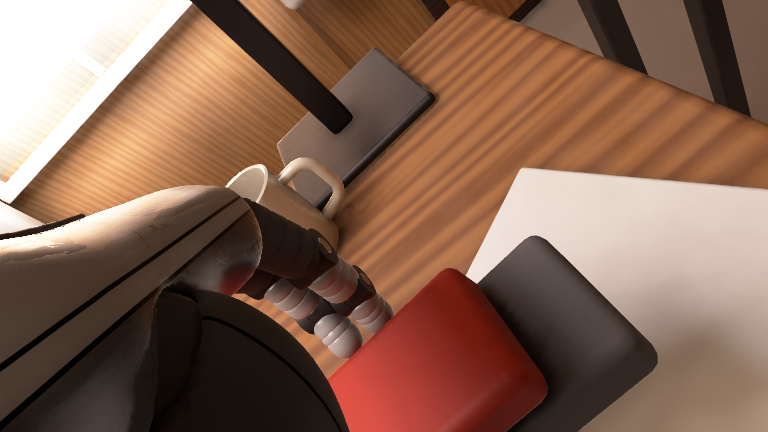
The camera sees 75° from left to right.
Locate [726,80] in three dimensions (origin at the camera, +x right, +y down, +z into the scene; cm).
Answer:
(48.2, -19.1, 70.5)

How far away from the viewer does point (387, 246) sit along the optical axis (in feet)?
1.393

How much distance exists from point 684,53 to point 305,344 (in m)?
1.289

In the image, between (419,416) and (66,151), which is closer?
(419,416)

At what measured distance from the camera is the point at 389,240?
0.427 m

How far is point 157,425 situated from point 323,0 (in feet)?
5.444

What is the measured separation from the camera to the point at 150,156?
5.396ft

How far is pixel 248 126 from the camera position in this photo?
170.2 centimetres

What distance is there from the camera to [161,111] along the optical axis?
158.2cm

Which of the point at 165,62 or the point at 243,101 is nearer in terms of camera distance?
the point at 165,62

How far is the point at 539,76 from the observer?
420 mm

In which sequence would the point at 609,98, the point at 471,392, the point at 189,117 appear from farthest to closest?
1. the point at 189,117
2. the point at 609,98
3. the point at 471,392

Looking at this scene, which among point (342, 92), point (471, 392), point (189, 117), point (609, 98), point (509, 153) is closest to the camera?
point (471, 392)

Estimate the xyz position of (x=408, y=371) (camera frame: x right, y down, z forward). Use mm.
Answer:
(8, 53, 172)

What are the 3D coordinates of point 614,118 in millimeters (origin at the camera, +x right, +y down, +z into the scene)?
(160, -68, 348)

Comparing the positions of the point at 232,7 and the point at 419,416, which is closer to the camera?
the point at 419,416

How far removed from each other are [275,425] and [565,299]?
0.390 feet

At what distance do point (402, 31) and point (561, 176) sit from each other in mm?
1497

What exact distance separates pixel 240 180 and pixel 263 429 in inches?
15.71

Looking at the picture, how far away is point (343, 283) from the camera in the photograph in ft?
0.589

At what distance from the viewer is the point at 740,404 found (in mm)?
215

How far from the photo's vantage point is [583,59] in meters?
0.398

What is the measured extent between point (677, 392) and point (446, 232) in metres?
0.194
